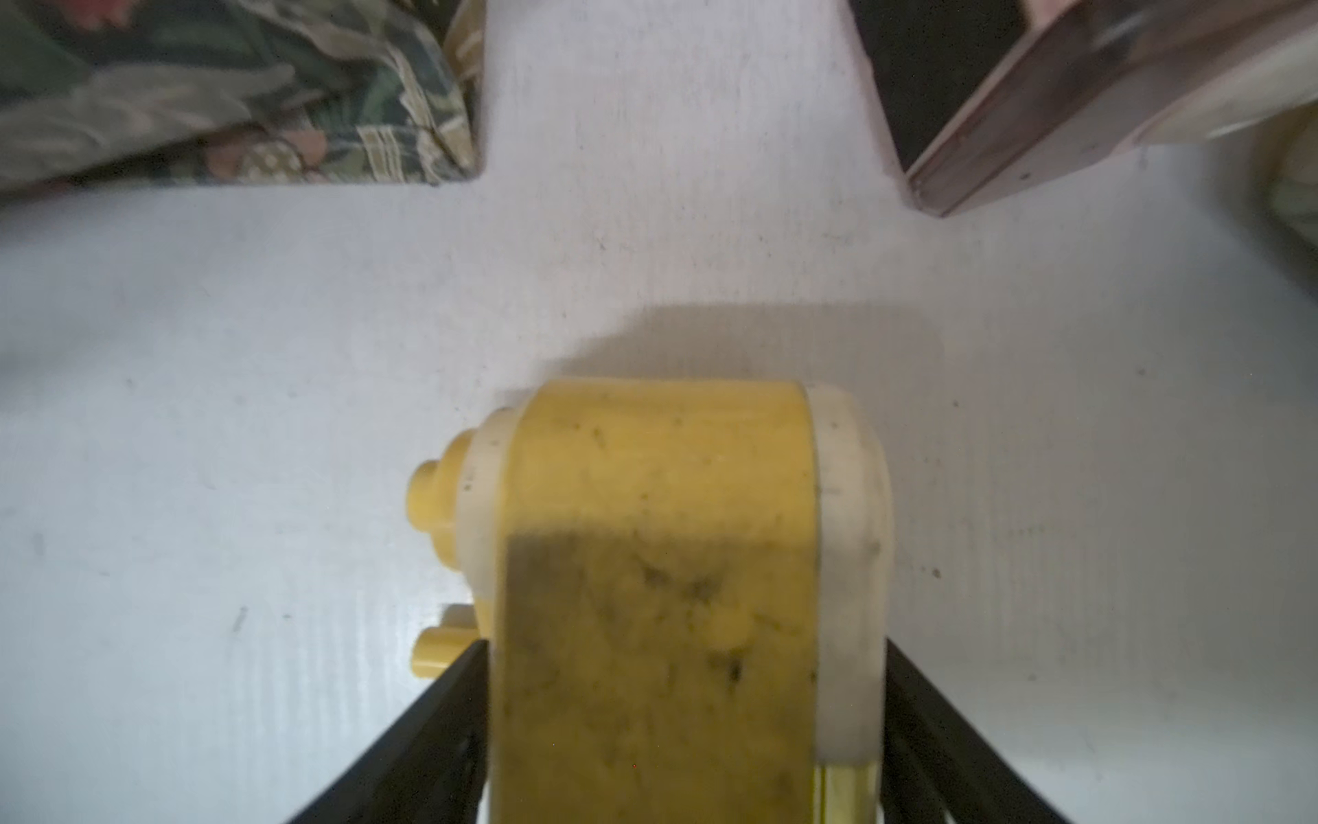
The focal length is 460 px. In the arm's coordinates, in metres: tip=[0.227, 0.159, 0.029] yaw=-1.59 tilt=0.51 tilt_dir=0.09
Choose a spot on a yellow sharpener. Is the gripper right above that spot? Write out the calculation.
Yellow sharpener: pixel (661, 524)
Where the gripper would land: (666, 670)
Offset right in the image ~ 0.000 m
Offset up in the image ~ 0.033 m
Image right, in the arm's axes = (cos(yaw), sin(yaw)) = (cos(-1.59), sin(-1.59)) = (-0.019, -1.000)
Image up, in the arm's axes = (-sin(yaw), cos(yaw)) = (1.000, -0.019)
Move = offset right * image right + offset up * image up = 0.000 * (-0.019, -1.000) + 0.033 * (1.000, -0.019) = (0.033, -0.001) m
Goal = tip + move = (0.227, 0.159) + (0.033, -0.001) = (0.260, 0.158) m
Distance to move = sqrt(0.033**2 + (-0.001)**2) = 0.033 m
Lined up (within 0.02 m)? 0.033 >= 0.02, so no
